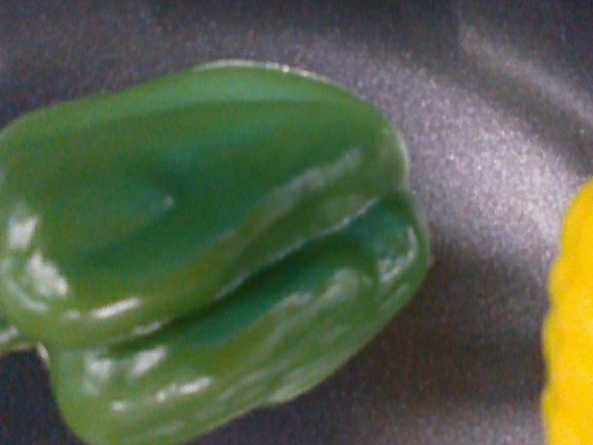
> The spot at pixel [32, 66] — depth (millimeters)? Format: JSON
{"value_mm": 113}
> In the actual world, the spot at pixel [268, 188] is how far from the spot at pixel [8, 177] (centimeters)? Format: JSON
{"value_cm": 3.0}
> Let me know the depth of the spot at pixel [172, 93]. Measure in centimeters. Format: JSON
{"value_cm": 8.2}
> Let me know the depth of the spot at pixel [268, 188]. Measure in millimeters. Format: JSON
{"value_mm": 78}
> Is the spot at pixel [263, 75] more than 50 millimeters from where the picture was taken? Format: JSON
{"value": true}
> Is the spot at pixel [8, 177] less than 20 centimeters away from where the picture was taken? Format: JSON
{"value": true}
